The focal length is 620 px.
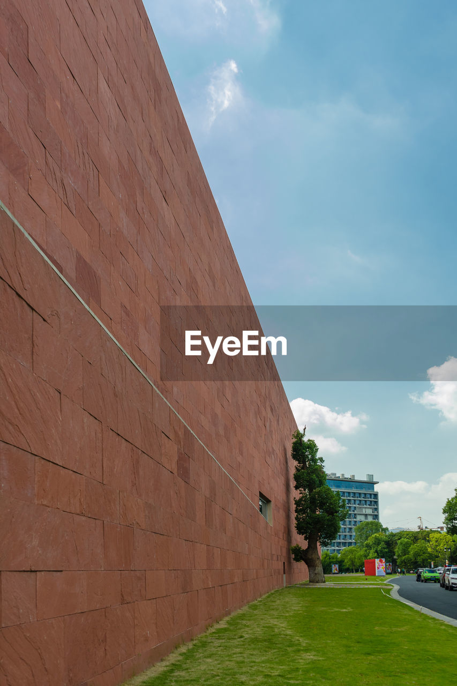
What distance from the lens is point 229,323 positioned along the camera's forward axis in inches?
826

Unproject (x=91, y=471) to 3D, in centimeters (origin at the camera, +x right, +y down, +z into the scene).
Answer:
(-151, 142, 688)

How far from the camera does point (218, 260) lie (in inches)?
760

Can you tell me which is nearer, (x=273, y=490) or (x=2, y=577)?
(x=2, y=577)

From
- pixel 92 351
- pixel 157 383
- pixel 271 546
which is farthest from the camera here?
pixel 271 546

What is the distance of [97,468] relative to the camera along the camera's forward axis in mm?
7070

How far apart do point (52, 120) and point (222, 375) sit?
12245 mm

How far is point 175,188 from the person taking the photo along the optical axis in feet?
45.7

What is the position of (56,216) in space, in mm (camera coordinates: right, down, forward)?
(-2060, -1518, 7484)

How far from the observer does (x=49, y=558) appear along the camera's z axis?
564cm

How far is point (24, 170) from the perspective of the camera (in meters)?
6.76

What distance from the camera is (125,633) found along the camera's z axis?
7.84m

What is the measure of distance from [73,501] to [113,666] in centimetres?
239

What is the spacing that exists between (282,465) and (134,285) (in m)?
31.5

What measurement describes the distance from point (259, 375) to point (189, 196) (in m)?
15.1

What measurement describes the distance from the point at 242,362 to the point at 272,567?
1283 centimetres

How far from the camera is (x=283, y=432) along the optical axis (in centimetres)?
4169

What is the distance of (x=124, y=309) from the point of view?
9.81 m

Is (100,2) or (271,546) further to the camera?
(271,546)

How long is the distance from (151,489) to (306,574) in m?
51.1

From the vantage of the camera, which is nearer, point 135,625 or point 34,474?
point 34,474

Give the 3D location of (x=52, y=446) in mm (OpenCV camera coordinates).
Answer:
(-1652, 972, 5855)

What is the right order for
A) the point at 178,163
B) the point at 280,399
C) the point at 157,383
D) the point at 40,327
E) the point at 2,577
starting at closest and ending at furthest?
the point at 2,577 → the point at 40,327 → the point at 157,383 → the point at 178,163 → the point at 280,399
